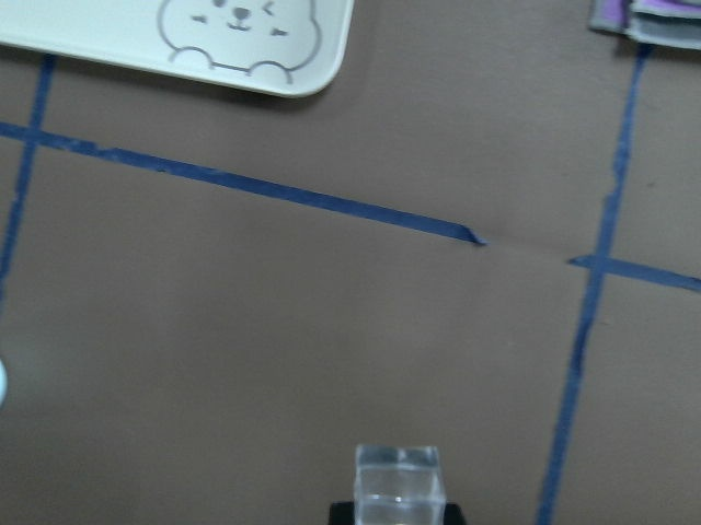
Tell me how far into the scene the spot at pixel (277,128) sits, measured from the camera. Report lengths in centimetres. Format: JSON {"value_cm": 34.4}
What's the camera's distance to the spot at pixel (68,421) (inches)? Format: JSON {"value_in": 13.8}
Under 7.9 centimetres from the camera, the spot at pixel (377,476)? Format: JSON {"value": false}
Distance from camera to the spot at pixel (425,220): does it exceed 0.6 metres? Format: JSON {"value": false}
